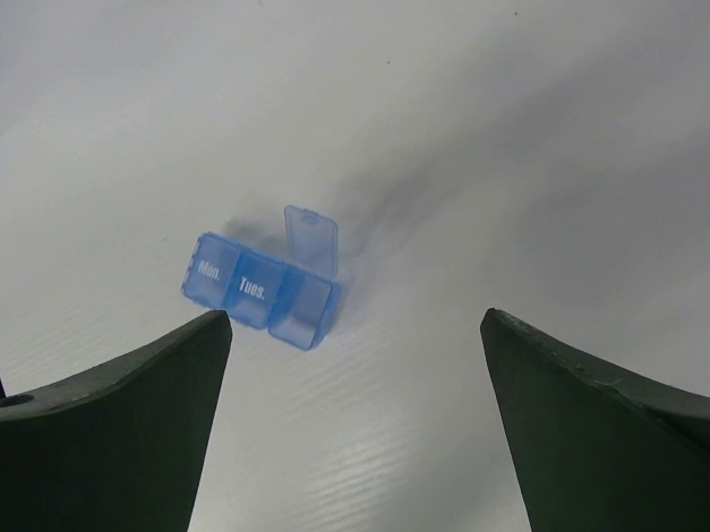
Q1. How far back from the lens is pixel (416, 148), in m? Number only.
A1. 0.241

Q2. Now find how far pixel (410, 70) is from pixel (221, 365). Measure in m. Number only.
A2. 0.189

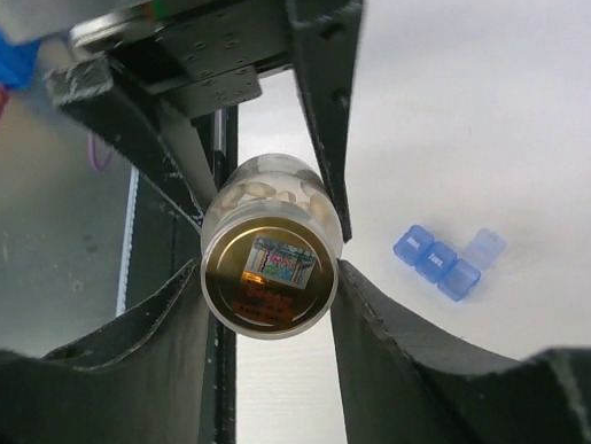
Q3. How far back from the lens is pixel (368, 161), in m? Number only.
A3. 0.562

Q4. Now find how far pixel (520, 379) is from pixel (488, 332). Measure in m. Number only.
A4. 0.460

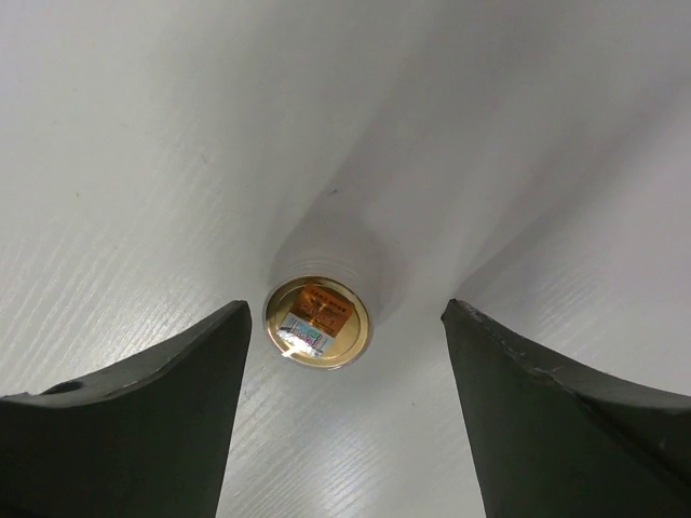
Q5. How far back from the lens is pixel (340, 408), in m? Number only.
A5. 0.184

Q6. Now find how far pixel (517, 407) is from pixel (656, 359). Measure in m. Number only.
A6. 0.107

